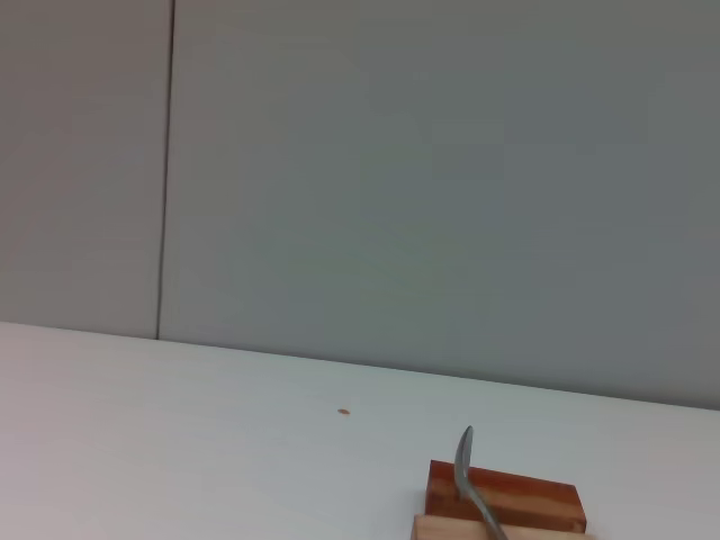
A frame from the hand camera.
Q1. Estimate the distance between the camera and the spot at (308,451). I need it in centimeters. Answer in a sentence.
A1. The camera is separated from the spot at (308,451) by 33.4 cm.

Q2. What distance is the spot at (21,316) from the camera at? I need it in centimeters. Answer in a sentence.
A2. The spot at (21,316) has a depth from the camera of 47.2 cm.

Q3. Estimate, in the real 3D scene, the distance from the spot at (411,447) to the red-brown block at (523,495). I need it in centimeters. Answer in a sentence.
A3. In the real scene, the spot at (411,447) and the red-brown block at (523,495) are separated by 9.7 cm, point to point.

Q4. The red-brown block at (523,495): more than 10 cm from the lens or not? Yes or no?
A4. yes

Q5. Let me know the depth of the spot at (127,484). I need it in centimeters. Answer in a sentence.
A5. The spot at (127,484) appears at a camera distance of 28.6 cm.

Q6. Check: the spot at (411,447) nearer than 70 cm to camera? Yes or no?
A6. yes

Q7. Checking: how far is the spot at (60,329) from my camera right now? I need it in centimeters. Answer in a sentence.
A7. In this image, the depth of the spot at (60,329) is roughly 47.2 cm.

